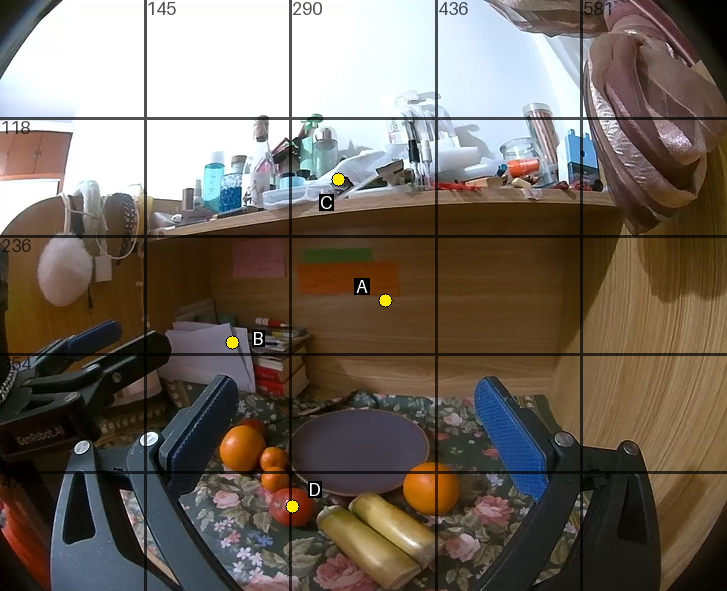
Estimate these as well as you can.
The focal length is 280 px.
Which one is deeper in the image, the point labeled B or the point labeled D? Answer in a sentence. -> The point labeled B lies farther out.
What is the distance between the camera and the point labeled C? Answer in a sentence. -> I'd estimate 12.8 inches.
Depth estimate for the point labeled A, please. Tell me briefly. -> Close to 20.7 inches.
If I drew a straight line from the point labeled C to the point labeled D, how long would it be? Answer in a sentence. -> I'd say 14.7 inches.
